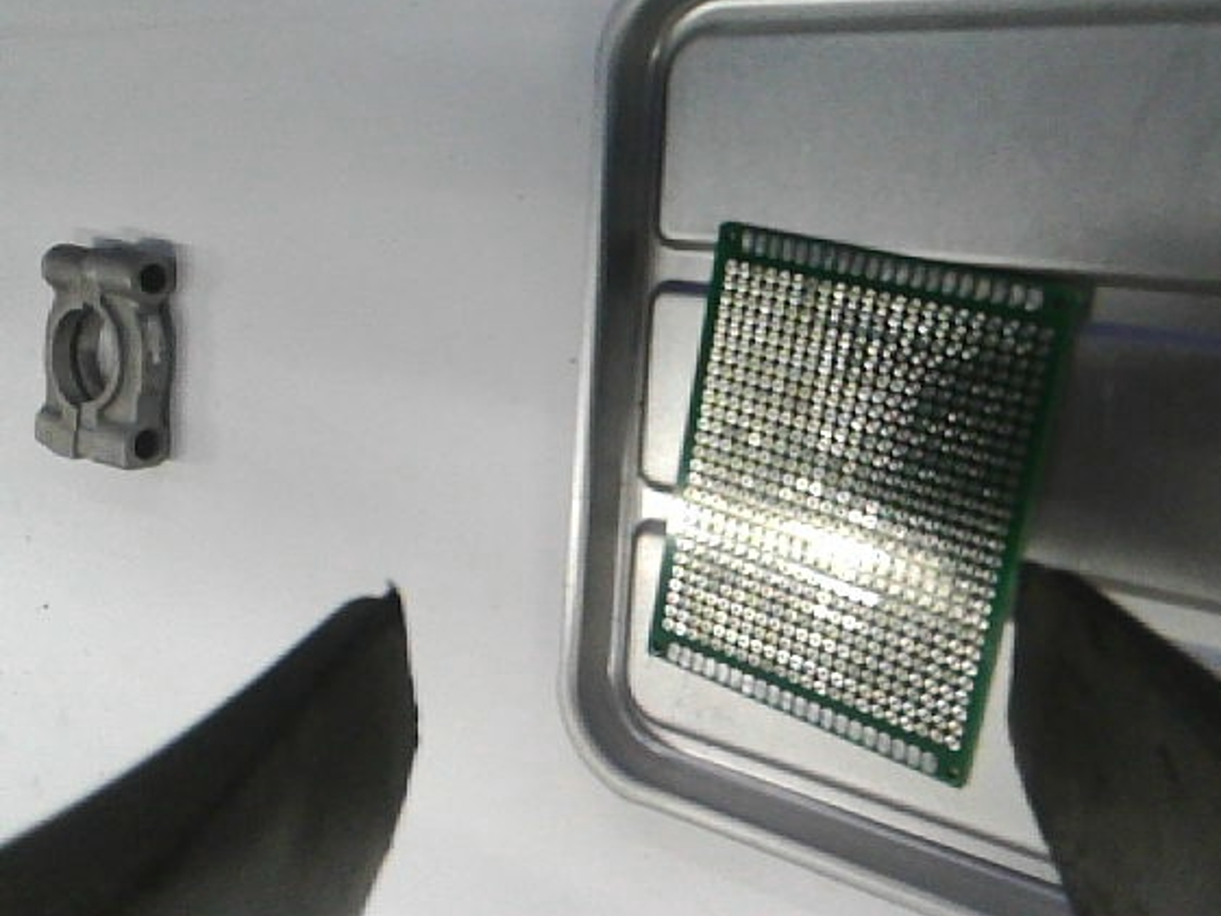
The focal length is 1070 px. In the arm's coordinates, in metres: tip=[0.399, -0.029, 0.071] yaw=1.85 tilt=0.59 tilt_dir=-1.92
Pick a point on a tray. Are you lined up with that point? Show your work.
Tray: pixel (1135, 103)
Going straight down, the gripper lands at: (899, 558)
Offset right in the image: about 0.035 m
Offset up in the image: about 0.067 m
Image right, in the arm's axes = (cos(yaw), sin(yaw)) = (cos(1.85), sin(1.85)) = (-0.276, 0.961)
Image up, in the arm's axes = (-sin(yaw), cos(yaw)) = (-0.961, -0.276)
Move = offset right * image right + offset up * image up = 0.035 * (-0.276, 0.961) + 0.067 * (-0.961, -0.276) = (-0.074, 0.015) m
Goal = tip + move = (0.399, -0.029) + (-0.074, 0.015) = (0.325, -0.014) m
Length of the move = sqrt((-0.074)^2 + 0.015^2) = 0.076 m
Lined up (within 0.02 m)? 0.076 >= 0.02, so no
